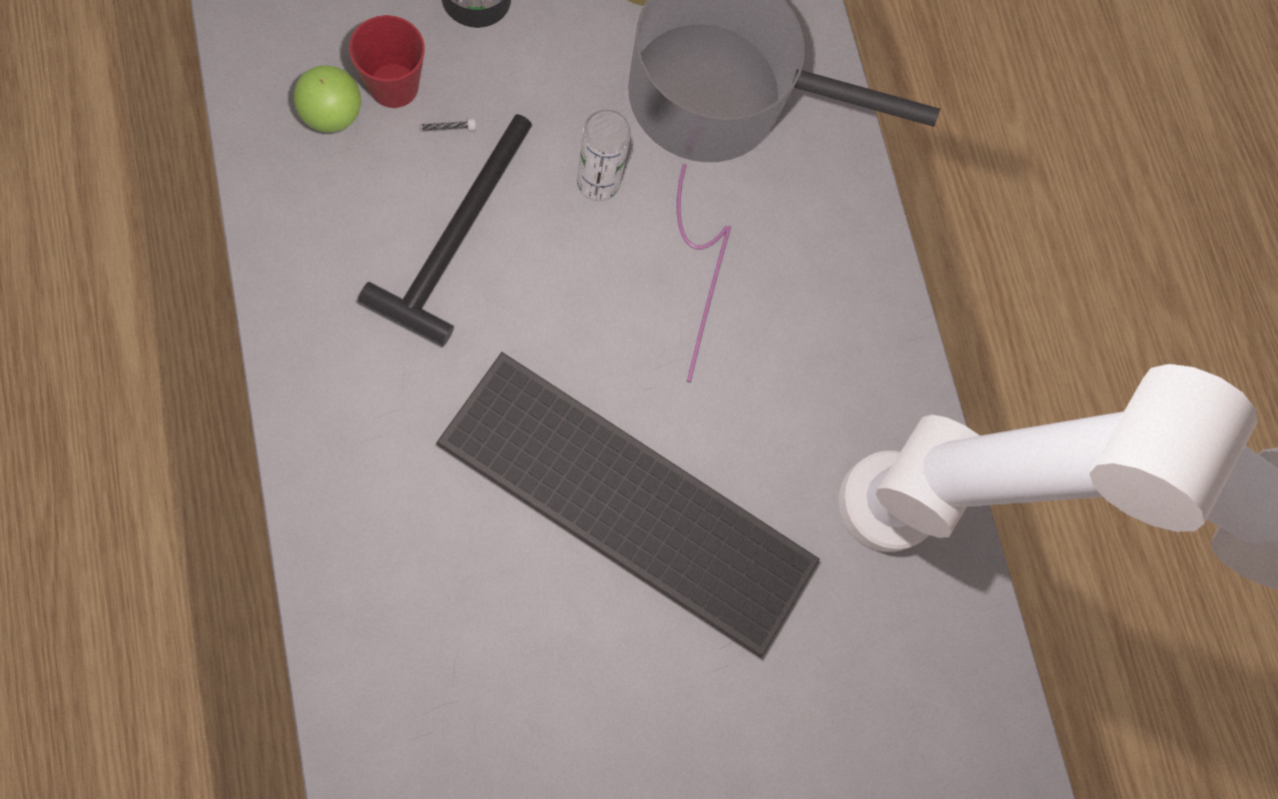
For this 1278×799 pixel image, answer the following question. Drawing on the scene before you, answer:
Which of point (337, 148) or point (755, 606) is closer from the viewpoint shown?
point (755, 606)

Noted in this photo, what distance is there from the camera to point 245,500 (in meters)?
1.997

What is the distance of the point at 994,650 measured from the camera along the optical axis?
1.343 m

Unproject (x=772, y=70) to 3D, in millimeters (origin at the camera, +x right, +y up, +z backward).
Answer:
(170, 419, -1499)

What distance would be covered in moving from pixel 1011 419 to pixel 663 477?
1.086 metres

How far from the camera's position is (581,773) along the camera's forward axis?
4.127 ft

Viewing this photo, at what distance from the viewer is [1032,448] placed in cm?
100.7

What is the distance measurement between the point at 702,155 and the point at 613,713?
0.668m

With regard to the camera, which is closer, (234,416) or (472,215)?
(472,215)

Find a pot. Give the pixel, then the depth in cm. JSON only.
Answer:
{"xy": [730, 76], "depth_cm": 149.0}

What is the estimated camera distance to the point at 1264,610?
2.152 meters

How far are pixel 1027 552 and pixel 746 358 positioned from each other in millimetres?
985

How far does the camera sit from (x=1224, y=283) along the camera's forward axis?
7.603 feet

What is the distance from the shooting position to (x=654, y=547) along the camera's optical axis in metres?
1.312

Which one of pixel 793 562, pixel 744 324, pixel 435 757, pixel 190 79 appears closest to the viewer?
pixel 435 757

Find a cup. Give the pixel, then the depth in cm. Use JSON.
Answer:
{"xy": [388, 59], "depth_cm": 143.2}

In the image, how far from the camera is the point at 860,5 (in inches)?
93.97

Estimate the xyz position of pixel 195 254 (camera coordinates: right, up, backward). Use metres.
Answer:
(-0.791, 0.259, -2.098)

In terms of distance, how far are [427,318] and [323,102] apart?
27.6cm
